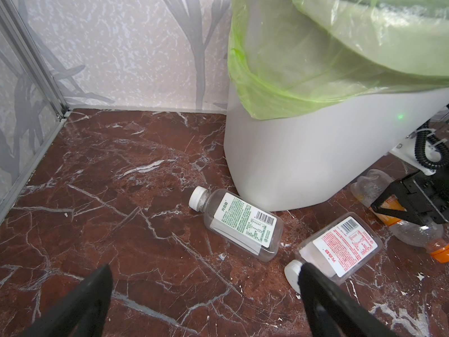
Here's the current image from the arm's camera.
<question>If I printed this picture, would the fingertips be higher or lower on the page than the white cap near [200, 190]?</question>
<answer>Lower</answer>
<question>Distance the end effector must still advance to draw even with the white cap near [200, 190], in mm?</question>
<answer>Approximately 220 millimetres</answer>
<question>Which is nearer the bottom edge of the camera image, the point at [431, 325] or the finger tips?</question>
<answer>The point at [431, 325]</answer>
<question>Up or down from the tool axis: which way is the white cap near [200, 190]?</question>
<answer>Down</answer>
